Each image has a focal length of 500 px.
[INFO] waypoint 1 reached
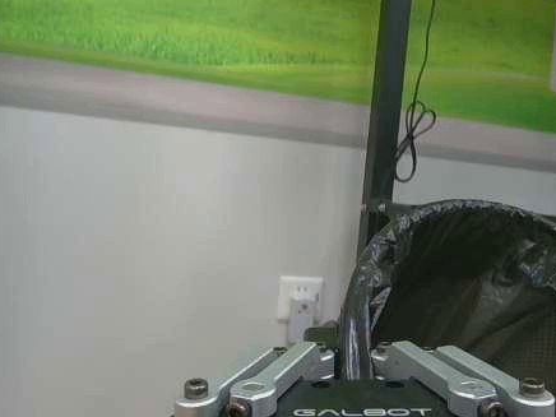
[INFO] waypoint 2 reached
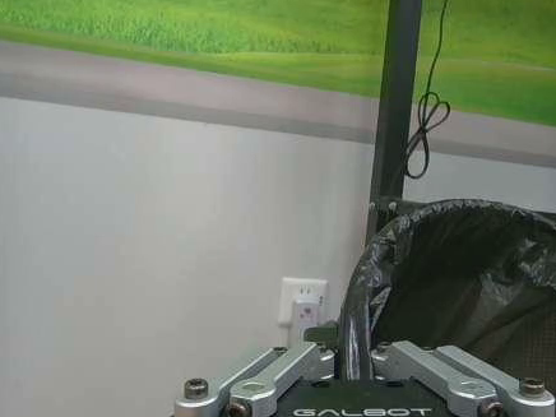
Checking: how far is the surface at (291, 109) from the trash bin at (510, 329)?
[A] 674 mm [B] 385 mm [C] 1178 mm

A

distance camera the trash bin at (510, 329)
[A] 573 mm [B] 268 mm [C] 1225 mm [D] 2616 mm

B

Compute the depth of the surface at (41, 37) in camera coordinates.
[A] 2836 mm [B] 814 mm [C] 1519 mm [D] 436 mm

B

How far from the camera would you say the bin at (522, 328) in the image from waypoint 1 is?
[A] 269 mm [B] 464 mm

A

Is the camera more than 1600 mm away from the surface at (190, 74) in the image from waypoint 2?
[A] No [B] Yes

A

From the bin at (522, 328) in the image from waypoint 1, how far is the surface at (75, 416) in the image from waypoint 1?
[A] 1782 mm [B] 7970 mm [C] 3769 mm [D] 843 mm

D

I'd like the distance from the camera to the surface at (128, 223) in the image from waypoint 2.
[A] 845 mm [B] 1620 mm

A

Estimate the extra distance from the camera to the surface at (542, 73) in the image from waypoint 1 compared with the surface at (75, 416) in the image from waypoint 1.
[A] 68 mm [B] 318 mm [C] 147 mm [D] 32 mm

C

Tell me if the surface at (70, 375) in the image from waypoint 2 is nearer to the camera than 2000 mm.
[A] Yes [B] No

A

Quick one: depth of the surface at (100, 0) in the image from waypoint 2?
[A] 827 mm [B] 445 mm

A

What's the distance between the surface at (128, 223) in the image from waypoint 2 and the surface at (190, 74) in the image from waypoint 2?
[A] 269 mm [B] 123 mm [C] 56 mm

A

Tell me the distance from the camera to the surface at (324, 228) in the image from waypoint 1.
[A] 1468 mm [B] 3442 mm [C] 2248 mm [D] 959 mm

D

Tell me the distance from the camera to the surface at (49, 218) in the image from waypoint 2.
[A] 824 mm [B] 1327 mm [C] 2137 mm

A

